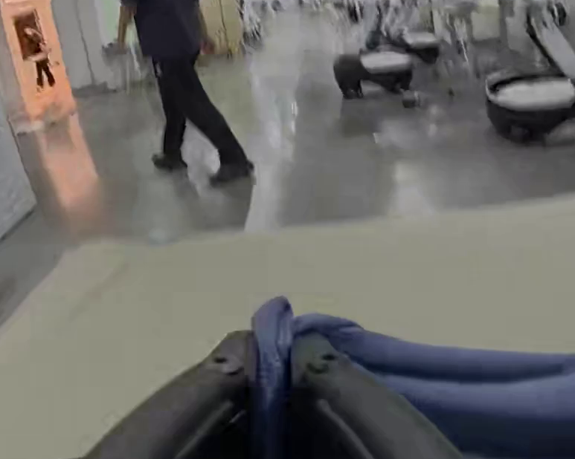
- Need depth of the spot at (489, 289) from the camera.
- 72.1 centimetres
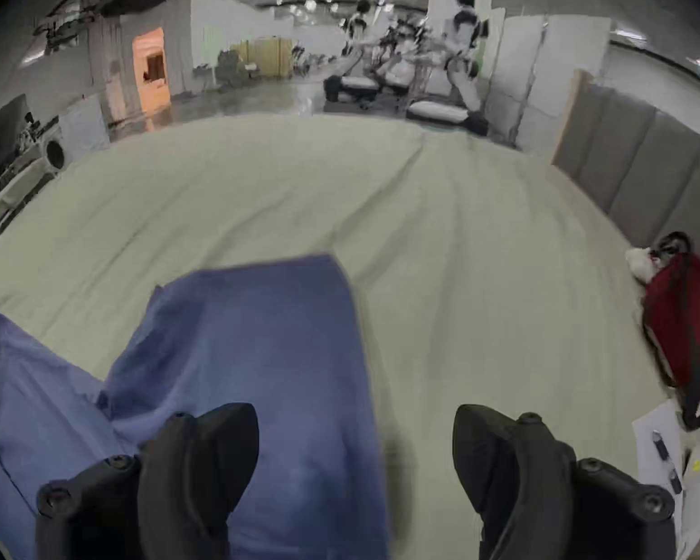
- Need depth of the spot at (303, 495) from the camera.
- 10.2 centimetres
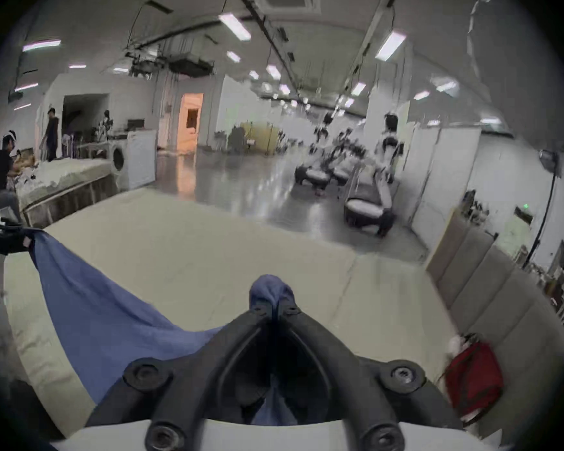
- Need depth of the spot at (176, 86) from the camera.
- 519.3 centimetres
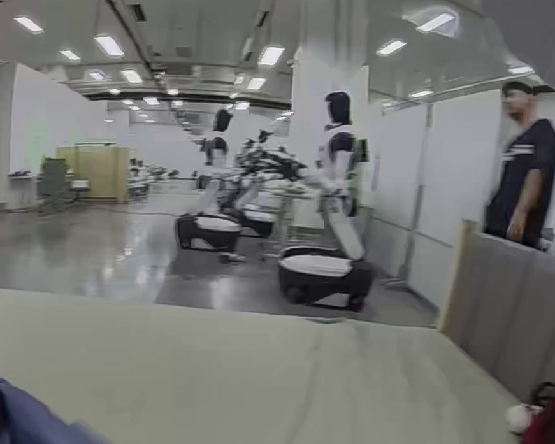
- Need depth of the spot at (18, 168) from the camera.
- 570.4 centimetres
